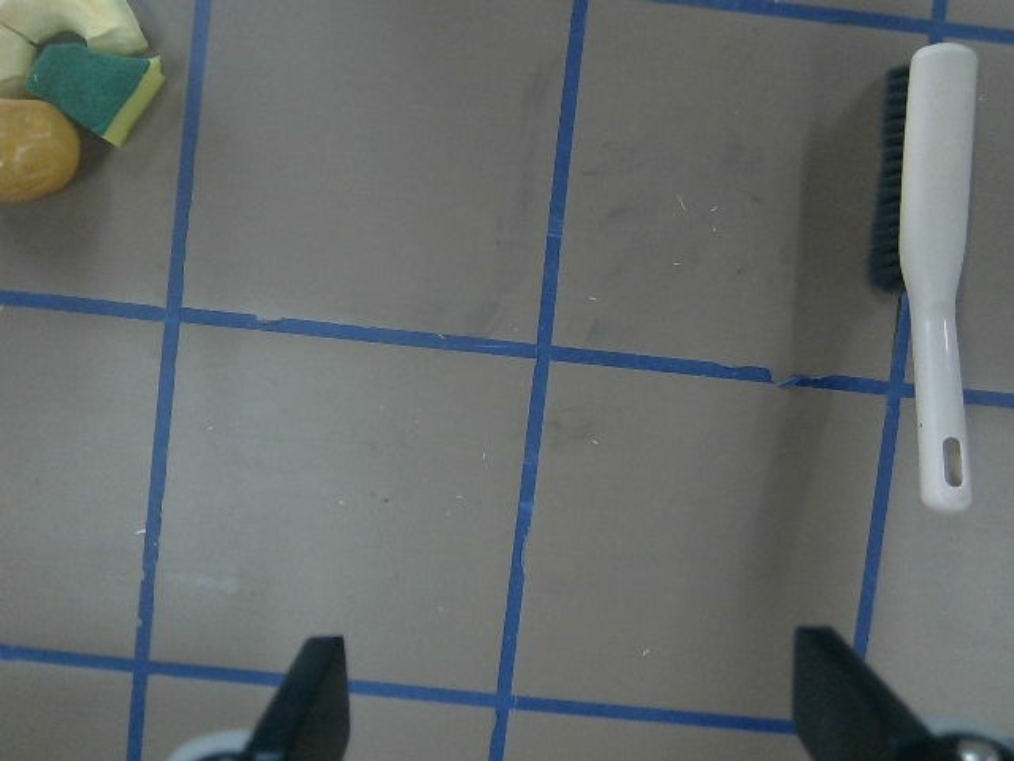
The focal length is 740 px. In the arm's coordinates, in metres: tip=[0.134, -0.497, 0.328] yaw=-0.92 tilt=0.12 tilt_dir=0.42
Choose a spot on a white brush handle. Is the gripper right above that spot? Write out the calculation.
White brush handle: pixel (941, 78)
Spot straight below the gripper: (519, 478)
Error right in the image ≈ 0.253 m
Error up in the image ≈ 0.238 m
Image right, in the arm's axes = (cos(yaw), sin(yaw)) = (cos(-0.92), sin(-0.92)) = (0.606, -0.796)
Image up, in the arm's axes = (-sin(yaw), cos(yaw)) = (0.796, 0.606)
Move = error right × image right + error up × image up = 0.253 × (0.606, -0.796) + 0.238 × (0.796, 0.606) = (0.343, -0.057) m
Target = tip + move = (0.134, -0.497) + (0.343, -0.057) = (0.477, -0.554) m
Distance to move = √(0.343² + (-0.057)²) = 0.348 m
Lined up (within 0.02 m)? 0.348 ≥ 0.02, so no
